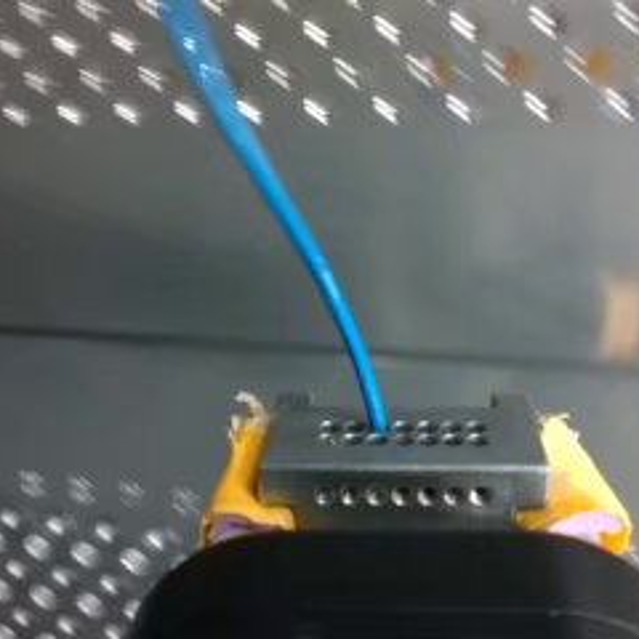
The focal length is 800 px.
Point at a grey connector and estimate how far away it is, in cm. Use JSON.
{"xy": [395, 451], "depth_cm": 11.8}
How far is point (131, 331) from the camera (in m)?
0.254
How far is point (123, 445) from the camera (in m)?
0.265
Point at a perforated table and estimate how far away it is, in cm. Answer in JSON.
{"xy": [22, 560], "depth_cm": 28.9}
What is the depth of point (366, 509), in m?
0.117
